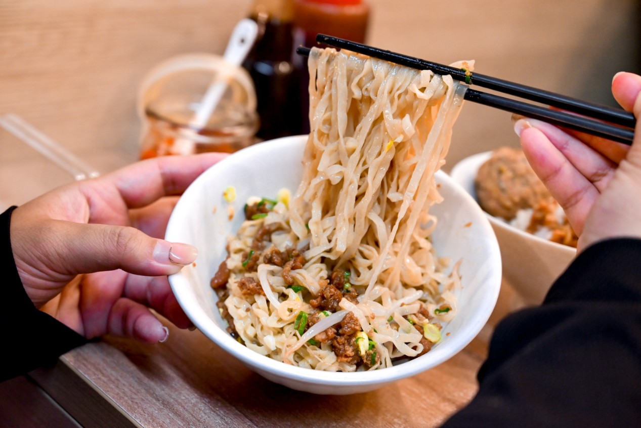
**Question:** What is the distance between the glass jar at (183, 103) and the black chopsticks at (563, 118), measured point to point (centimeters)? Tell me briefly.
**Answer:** My estimate is 33.5 cm.

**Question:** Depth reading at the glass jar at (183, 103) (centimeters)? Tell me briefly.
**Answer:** 58.4 cm from the camera.

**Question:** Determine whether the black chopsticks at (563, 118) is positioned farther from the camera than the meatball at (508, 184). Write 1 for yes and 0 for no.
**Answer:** 0

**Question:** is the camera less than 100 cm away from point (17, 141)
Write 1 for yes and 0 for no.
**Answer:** 1

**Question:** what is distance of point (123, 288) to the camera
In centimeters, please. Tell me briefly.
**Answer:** The camera is 41.5 cm from point (123, 288).

